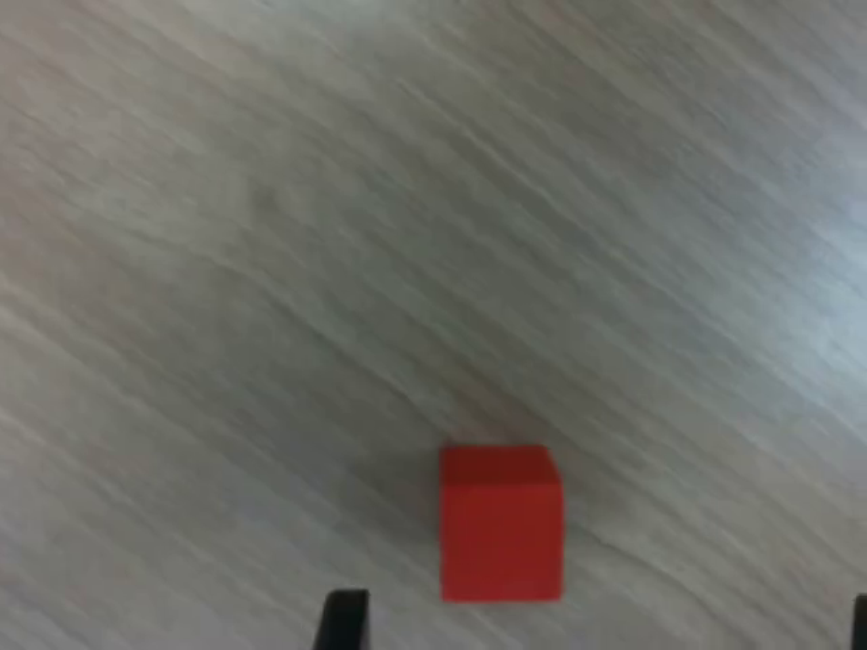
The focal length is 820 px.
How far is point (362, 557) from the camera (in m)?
0.199
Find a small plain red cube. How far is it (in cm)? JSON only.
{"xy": [501, 493], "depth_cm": 16.9}
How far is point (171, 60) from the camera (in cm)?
17.8
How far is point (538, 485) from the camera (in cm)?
16.9
